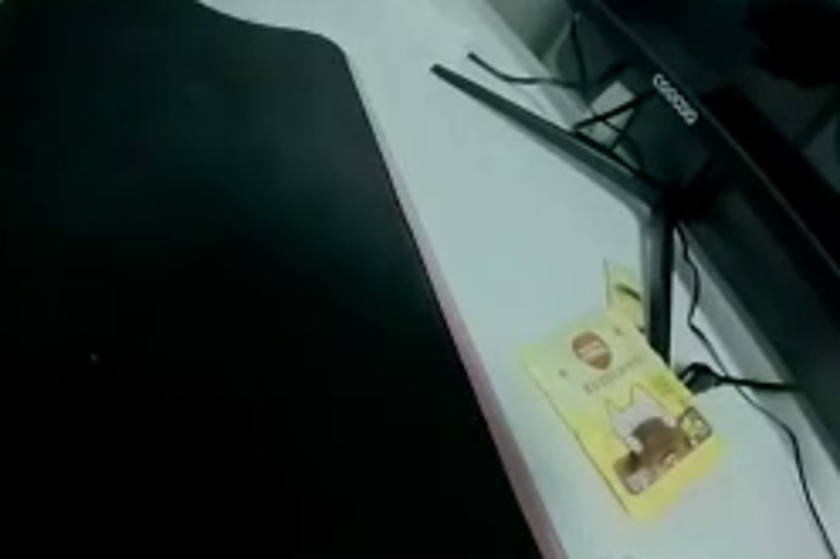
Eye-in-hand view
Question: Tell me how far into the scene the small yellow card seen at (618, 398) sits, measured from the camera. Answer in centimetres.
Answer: 24.6 centimetres, roughly.

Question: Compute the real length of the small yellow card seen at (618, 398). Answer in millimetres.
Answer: Best guess, 98 millimetres.

